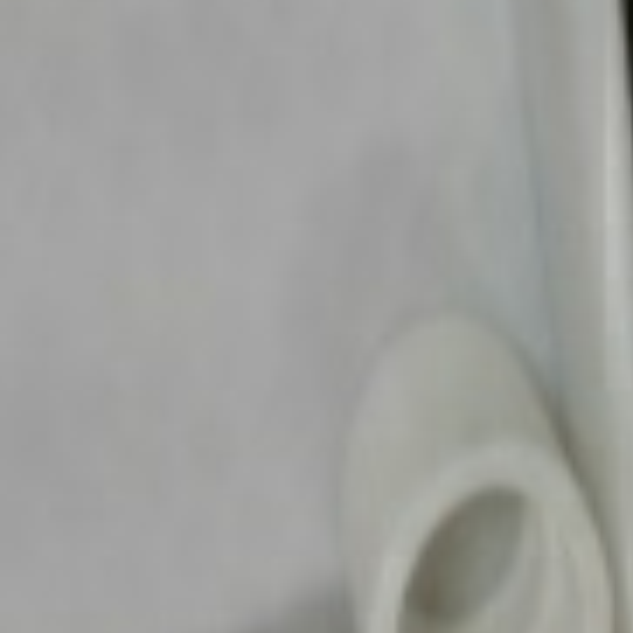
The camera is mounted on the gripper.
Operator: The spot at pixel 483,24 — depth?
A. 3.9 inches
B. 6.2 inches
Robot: B. 6.2 inches
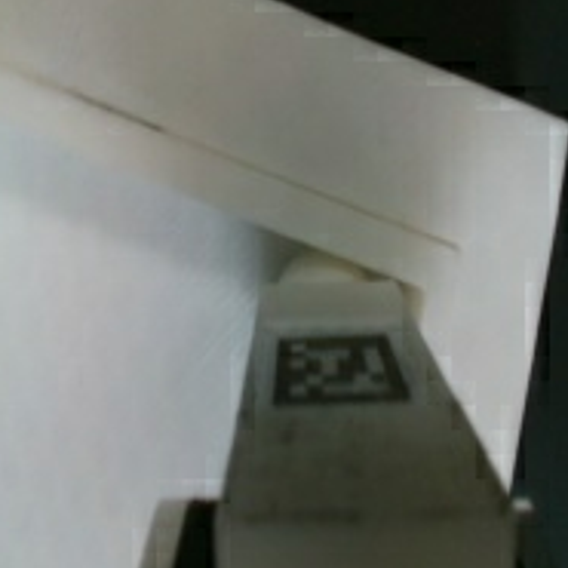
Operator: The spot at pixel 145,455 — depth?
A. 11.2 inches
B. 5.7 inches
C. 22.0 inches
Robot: B. 5.7 inches
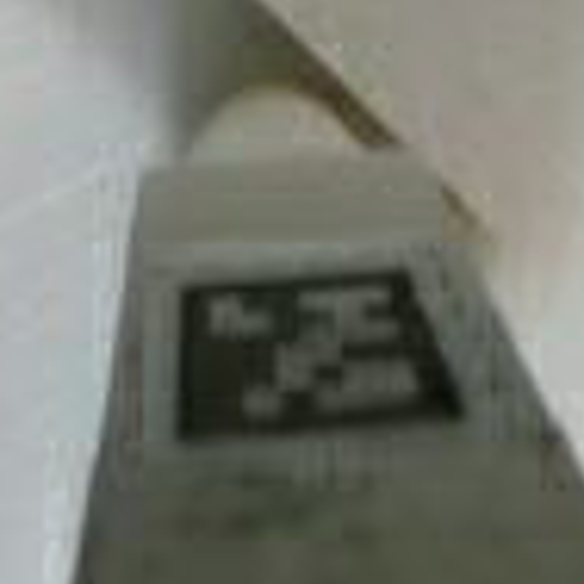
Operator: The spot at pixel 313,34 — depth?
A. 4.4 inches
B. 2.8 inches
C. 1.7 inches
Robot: A. 4.4 inches
